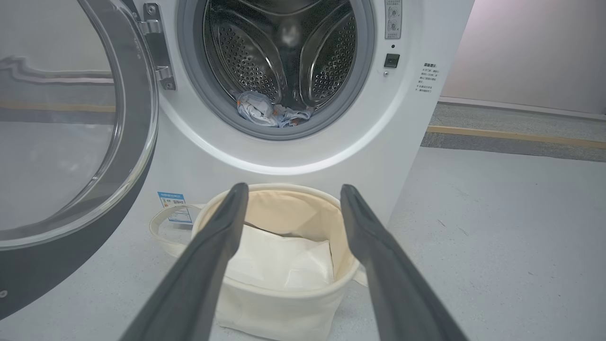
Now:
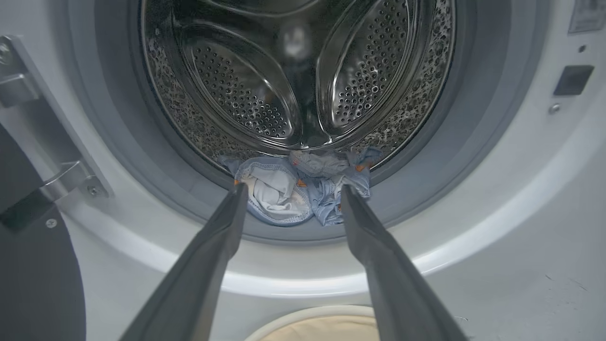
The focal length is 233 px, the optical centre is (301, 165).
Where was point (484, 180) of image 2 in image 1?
[360, 110]
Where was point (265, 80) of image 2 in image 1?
[266, 59]
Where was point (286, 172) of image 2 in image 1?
[267, 103]
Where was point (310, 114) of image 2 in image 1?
[294, 86]
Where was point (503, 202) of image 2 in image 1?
[371, 125]
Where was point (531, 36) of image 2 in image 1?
[366, 38]
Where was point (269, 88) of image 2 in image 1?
[269, 65]
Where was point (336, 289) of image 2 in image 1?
[285, 173]
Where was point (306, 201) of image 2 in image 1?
[275, 121]
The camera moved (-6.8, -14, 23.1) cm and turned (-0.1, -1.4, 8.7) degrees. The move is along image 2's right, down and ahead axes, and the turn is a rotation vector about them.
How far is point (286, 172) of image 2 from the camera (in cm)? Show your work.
Same point in image 1: (267, 103)
Lens distortion: small
Corrected for the turn = (267, 103) rotated by (0.1, 1.4, -8.7) degrees = (264, 108)
Parallax in y = 108 - 172 = -64 px
Pixels from centre = 108 - 165 = -57 px
Depth = (focal length · move down - pixels from centre · move ahead) / parallax = (233 · (-14) - (-57) · 23.1) / (-64) = (-3262 - (-1316.7)) / (-64) = -1945.3 / (-64) = 30.4 cm
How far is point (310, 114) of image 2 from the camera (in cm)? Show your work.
Same point in image 1: (294, 86)
Lens distortion: small
Corrected for the turn = (294, 86) rotated by (0.1, 1.4, -8.7) degrees = (288, 87)
Parallax in y = 87 - 114 = -27 px
Pixels from centre = 87 - 165 = -78 px
Depth = (focal length · move down - pixels from centre · move ahead) / parallax = (233 · (-14) - (-78) · 23.1) / (-27) = (-3262 - (-1801.8)) / (-27) = -1460.2 / (-27) = 54.1 cm
